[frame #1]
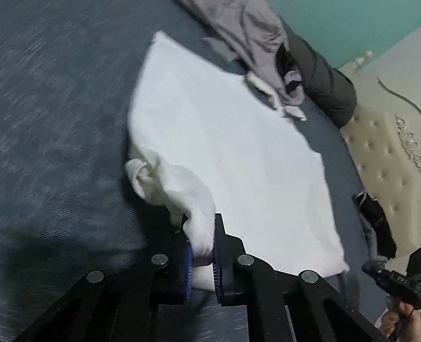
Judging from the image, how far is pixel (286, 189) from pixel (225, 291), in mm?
Straight line: 261 millimeters.
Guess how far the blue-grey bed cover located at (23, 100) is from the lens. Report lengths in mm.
It's about 101 millimeters away.
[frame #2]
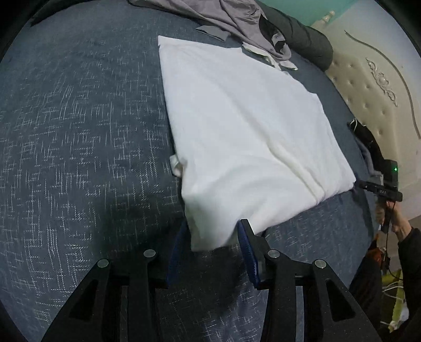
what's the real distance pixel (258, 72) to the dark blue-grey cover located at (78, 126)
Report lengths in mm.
Roughly 320 millimeters in a straight line.
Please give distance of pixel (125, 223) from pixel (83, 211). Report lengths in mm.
Close to 37 millimeters.
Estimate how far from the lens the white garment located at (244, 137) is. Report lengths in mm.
It's 181 millimeters away.
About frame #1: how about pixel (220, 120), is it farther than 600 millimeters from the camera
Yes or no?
no
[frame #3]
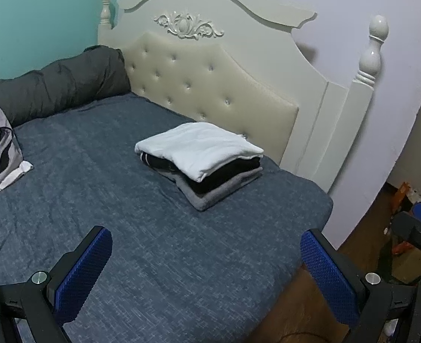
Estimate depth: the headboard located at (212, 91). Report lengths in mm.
Somewhere near 826 millimeters.
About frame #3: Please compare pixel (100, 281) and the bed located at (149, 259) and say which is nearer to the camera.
Pixel (100, 281) sits closer.
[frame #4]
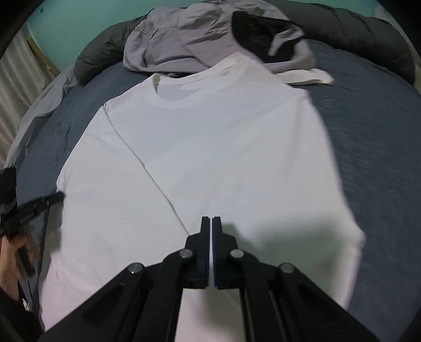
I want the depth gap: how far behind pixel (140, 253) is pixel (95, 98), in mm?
247 millimeters.
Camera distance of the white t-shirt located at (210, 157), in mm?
176 millimeters.
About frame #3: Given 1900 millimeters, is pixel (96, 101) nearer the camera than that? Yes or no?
yes
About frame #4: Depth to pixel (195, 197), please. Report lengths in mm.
Somewhere near 159 millimeters.
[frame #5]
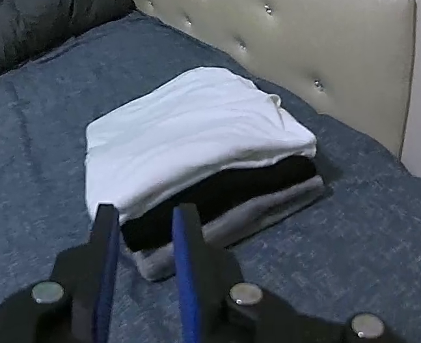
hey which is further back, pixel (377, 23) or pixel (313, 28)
pixel (313, 28)
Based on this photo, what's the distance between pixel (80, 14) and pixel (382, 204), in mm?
I get 879 millimeters.
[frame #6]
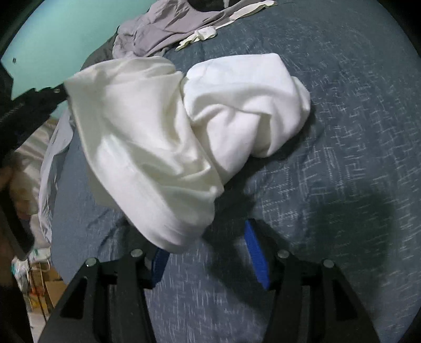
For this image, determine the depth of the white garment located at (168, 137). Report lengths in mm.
Close to 96 millimeters.
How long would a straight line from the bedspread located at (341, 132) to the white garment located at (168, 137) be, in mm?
Somewhere around 146 millimeters.
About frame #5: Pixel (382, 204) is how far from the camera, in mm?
444 millimeters, roughly.
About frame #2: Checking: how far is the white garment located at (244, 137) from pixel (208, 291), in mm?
I get 166 millimeters.
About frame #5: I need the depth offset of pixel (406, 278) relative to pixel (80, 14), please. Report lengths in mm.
I'd say -594 millimeters.
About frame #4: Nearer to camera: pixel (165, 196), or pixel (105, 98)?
The closer one is pixel (165, 196).
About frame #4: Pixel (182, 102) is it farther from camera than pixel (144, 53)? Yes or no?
no
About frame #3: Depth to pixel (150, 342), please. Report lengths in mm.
About 309 millimeters.
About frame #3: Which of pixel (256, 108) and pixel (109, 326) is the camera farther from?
Pixel (256, 108) is further away.
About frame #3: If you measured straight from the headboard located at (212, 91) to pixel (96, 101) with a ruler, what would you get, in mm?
Straight line: 590 millimeters.
